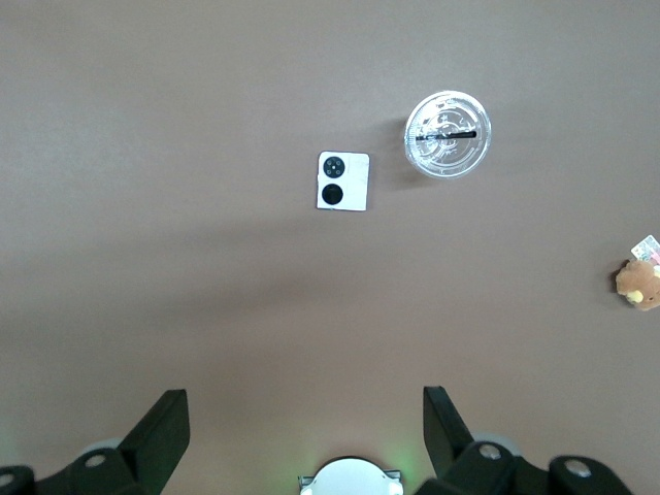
- How far does the camera sit from the spot at pixel [348, 99]?
- roughly 0.571 m
- What depth would a depth sensor at the camera report for the spot at pixel [194, 208]?
- roughly 0.617 m
- Which lies at a shorter distance from the camera: the spot at pixel [240, 329] or the spot at pixel [296, 86]?
- the spot at pixel [296, 86]
